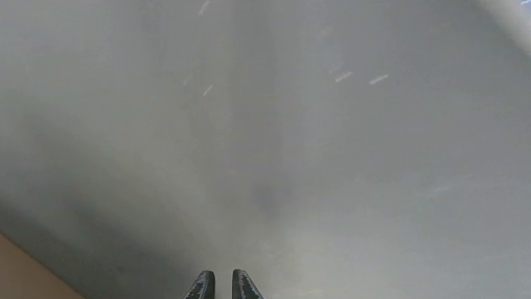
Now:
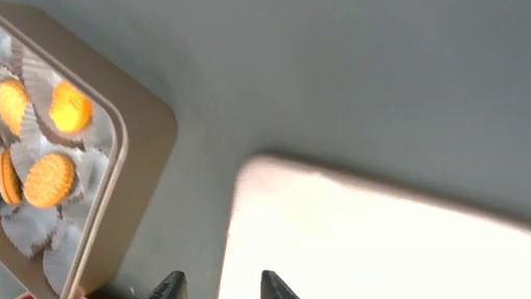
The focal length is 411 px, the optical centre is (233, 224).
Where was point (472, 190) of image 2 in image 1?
out of view
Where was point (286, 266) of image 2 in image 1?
out of view
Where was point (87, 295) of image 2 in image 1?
out of view
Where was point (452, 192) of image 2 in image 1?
out of view
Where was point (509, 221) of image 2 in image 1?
out of view
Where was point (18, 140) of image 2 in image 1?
out of view
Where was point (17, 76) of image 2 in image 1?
out of view
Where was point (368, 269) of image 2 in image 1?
out of view
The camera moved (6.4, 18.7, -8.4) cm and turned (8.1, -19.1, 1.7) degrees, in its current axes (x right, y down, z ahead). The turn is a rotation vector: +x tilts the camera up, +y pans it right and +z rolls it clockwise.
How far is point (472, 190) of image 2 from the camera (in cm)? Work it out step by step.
Match in image 1: out of view, so can't triangulate
Depth ~ 21.4 cm
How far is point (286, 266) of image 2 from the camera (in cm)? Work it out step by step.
Match in image 1: out of view, so can't triangulate
Depth ~ 27.1 cm
